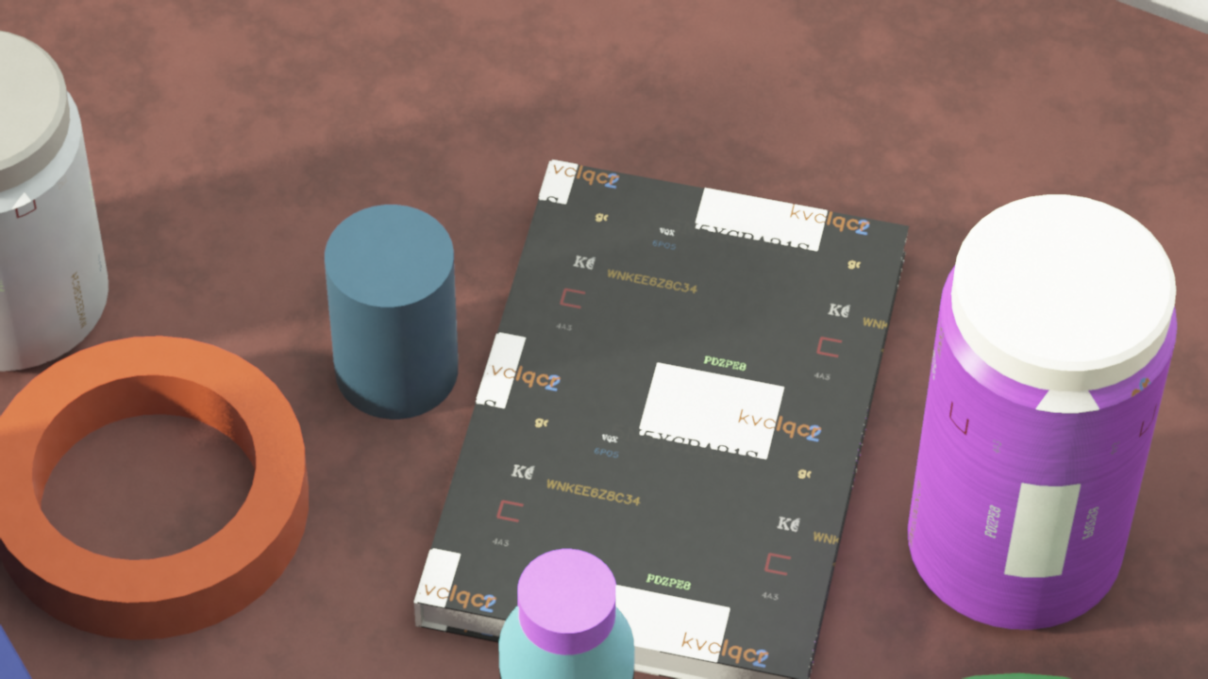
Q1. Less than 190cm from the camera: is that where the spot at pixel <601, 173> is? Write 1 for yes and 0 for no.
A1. 1

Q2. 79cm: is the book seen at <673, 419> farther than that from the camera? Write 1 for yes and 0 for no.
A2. 1

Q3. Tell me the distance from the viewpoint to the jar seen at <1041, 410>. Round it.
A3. 107cm

